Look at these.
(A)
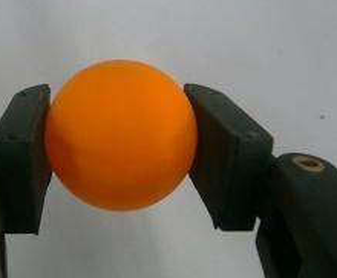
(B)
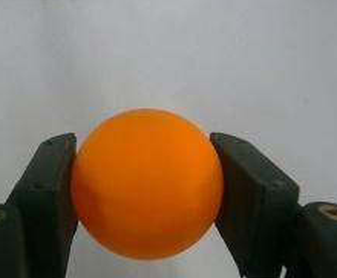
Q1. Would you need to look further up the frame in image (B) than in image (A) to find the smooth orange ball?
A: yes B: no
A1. B

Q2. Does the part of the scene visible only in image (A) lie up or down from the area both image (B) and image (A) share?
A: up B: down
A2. B

